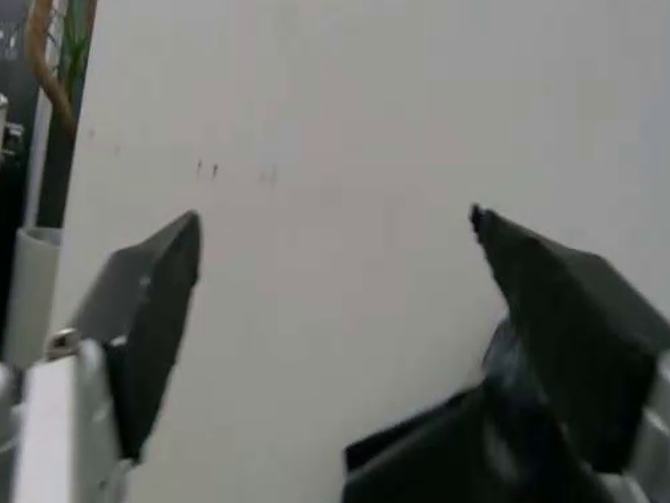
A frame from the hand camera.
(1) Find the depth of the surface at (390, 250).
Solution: 51.0 centimeters
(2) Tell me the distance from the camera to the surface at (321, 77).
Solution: 55.9 centimeters
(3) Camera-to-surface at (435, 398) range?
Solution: 48.0 centimeters
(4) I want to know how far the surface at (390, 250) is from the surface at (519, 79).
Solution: 19.2 centimeters
